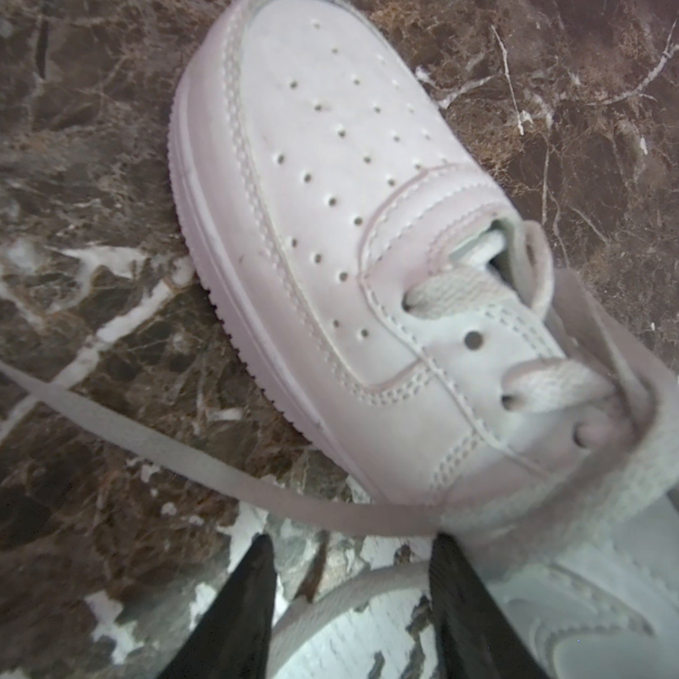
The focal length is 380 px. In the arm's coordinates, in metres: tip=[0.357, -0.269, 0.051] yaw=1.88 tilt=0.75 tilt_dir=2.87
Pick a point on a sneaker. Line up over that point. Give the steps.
Sneaker: at (442, 359)
Spot straight below the gripper: (295, 516)
Gap right in the picture ≈ 0.007 m
Gap up in the picture ≈ 0.044 m
Picture right, in the arm's axes = (cos(yaw), sin(yaw)) = (cos(1.88), sin(1.88)) = (-0.304, 0.953)
Picture up, in the arm's axes = (-sin(yaw), cos(yaw)) = (-0.953, -0.304)
Move = gap right × picture right + gap up × picture up = 0.007 × (-0.304, 0.953) + 0.044 × (-0.953, -0.304) = (-0.044, -0.007) m
Goal = tip + move = (0.357, -0.269) + (-0.044, -0.007) = (0.313, -0.276) m
Distance to move = √((-0.044)² + (-0.007)²) = 0.045 m
Lined up before moving (within 0.02 m)? 0.045 ≥ 0.02, so no
